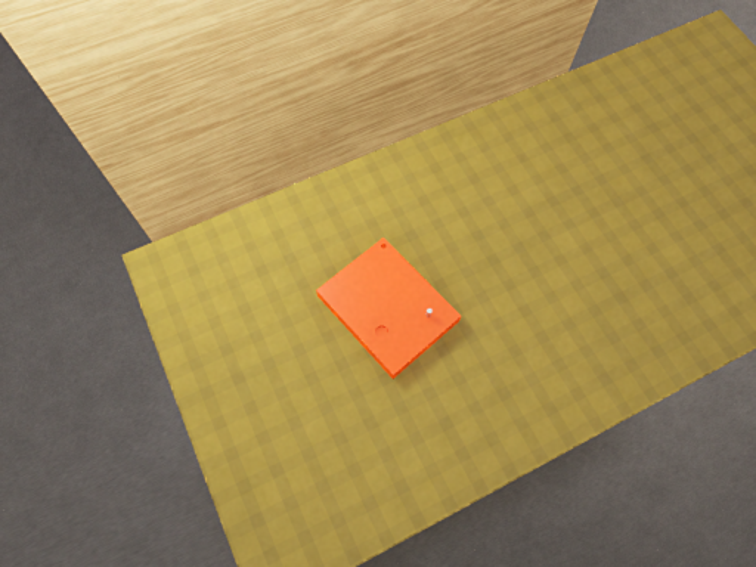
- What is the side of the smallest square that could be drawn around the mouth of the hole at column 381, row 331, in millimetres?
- 17 mm
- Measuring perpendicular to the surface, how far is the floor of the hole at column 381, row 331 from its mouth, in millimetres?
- 5 mm
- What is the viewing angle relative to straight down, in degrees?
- 23 degrees
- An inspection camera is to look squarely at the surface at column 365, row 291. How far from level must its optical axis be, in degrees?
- 90 degrees
